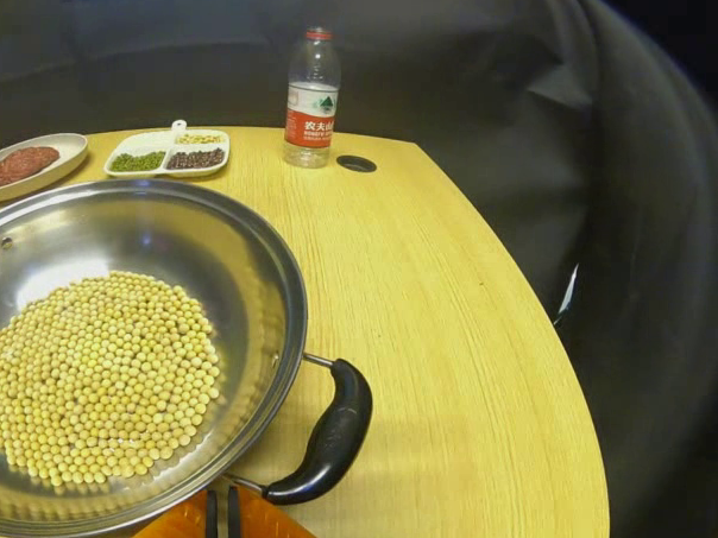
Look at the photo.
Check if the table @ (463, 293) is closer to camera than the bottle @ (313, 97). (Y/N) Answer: Y
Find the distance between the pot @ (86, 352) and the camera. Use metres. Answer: 0.184
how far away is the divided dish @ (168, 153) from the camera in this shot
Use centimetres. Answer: 45.1
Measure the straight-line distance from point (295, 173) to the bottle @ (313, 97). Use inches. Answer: 4.7
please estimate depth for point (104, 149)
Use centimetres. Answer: 48.3
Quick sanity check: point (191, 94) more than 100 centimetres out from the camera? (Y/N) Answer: N
